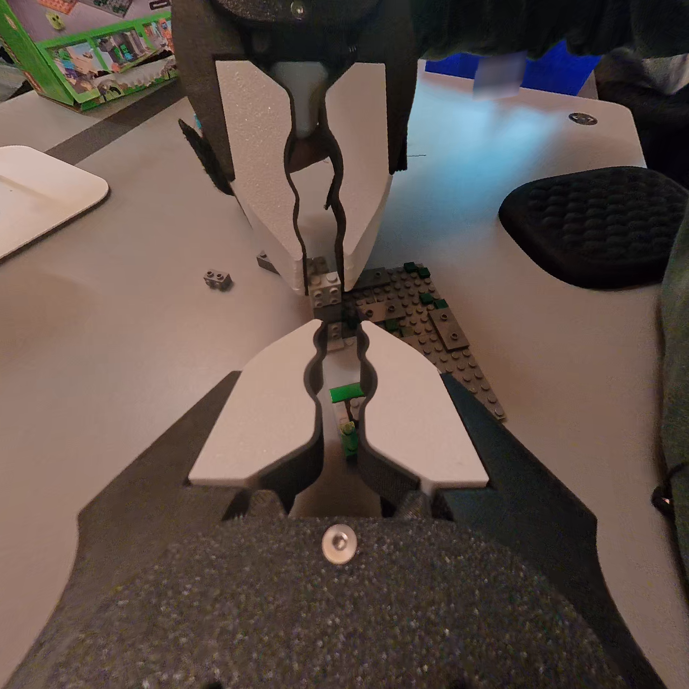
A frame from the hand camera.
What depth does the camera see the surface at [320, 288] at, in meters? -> 0.144
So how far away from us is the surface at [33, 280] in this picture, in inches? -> 8.5
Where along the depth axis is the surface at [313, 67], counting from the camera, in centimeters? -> 12.8
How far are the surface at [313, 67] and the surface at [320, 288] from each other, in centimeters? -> 9.6
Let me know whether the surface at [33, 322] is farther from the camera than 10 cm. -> Yes.
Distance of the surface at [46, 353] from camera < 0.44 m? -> Yes.
